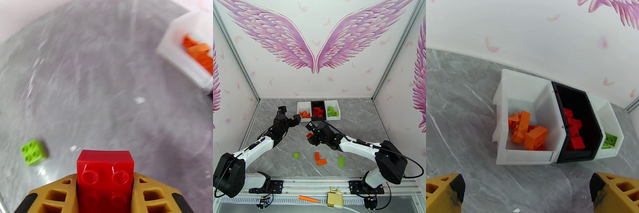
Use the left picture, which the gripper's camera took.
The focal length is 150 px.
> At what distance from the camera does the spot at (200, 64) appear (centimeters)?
21.2 cm.
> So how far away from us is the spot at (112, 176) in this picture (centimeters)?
7.1 cm.
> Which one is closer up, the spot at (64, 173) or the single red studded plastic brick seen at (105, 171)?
The single red studded plastic brick seen at (105, 171).
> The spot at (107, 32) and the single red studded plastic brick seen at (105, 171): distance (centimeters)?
31.1 cm.
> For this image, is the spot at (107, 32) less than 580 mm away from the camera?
Yep.
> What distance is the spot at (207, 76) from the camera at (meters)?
0.192 m.
